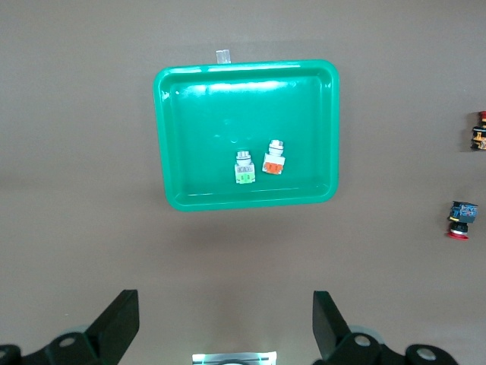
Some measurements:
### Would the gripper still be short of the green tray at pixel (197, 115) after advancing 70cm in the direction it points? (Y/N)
N

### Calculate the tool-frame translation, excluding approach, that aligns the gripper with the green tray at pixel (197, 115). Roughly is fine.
left 8cm, up 16cm

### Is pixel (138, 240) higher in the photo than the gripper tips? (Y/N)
Y

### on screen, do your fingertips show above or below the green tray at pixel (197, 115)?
below

